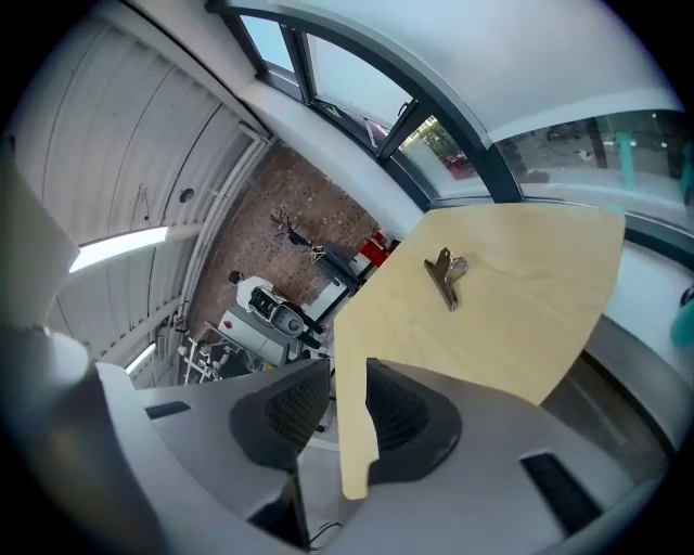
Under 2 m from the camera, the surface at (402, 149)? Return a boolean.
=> True
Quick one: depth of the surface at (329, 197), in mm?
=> 2447
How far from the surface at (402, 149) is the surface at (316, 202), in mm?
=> 1602
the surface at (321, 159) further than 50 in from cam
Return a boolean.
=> True
